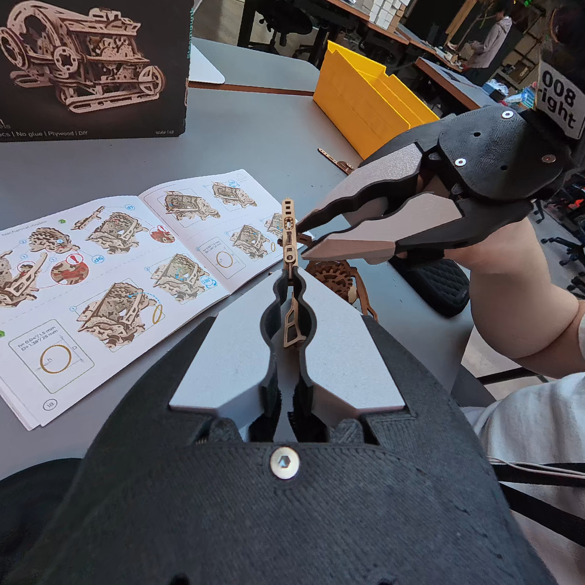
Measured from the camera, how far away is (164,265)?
215 millimetres

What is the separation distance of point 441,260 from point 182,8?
0.439 metres

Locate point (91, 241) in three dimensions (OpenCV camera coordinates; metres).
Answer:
(-0.165, -0.042, 0.201)

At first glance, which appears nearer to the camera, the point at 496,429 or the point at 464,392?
the point at 496,429

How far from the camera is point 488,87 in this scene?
8.016 feet

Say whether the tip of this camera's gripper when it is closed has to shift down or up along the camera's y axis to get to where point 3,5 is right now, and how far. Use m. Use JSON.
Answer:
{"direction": "up", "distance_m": 0.181}

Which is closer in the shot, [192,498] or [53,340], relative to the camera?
[192,498]

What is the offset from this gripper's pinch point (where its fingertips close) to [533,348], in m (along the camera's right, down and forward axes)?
(0.307, 0.085, 0.159)

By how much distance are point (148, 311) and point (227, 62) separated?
0.577 m

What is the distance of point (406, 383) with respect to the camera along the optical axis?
0.070 m

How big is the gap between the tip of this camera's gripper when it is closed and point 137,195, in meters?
0.206

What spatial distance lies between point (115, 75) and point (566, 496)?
20.59 inches

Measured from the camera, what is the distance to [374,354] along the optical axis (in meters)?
0.079

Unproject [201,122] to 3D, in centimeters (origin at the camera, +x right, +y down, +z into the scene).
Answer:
(-13.4, -25.1, 36.2)

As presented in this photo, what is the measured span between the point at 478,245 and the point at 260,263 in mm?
191

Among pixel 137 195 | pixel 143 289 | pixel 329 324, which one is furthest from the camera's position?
pixel 137 195

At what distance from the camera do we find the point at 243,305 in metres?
0.102

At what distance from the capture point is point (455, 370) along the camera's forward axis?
0.312 meters

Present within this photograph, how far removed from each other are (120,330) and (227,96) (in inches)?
17.69

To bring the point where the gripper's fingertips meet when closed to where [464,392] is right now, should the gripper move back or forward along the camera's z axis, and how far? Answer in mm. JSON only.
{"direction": "forward", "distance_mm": 315}

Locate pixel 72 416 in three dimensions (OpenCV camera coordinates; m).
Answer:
(-0.135, 0.076, 0.151)

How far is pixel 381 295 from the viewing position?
32.9cm

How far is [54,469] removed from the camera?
128 mm

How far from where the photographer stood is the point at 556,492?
0.191 metres

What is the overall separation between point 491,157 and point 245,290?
8.31 inches

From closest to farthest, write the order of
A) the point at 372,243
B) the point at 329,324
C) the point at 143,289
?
the point at 329,324 < the point at 372,243 < the point at 143,289

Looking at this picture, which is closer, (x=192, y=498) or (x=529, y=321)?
(x=192, y=498)
